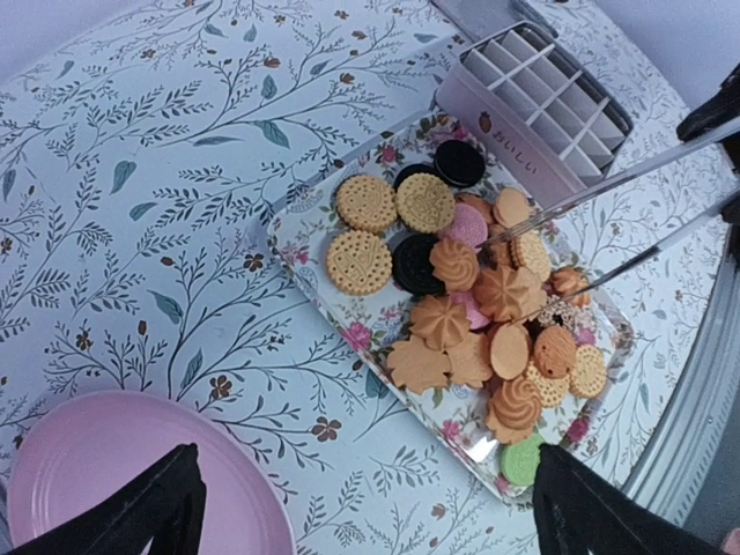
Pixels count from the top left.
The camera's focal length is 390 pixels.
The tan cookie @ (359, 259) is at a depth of 27.6 centimetres.
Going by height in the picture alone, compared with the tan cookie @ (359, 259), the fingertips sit lower.
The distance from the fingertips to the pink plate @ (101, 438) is 20.9 centimetres.
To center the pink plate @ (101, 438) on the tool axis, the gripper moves 17.2 centimetres left and 9.5 centimetres down.
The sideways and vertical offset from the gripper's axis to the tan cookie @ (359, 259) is 0.7 centimetres left and 2.3 centimetres down.
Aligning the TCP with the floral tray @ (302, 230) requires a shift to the left.
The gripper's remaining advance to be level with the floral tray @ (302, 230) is 20.8 centimetres.
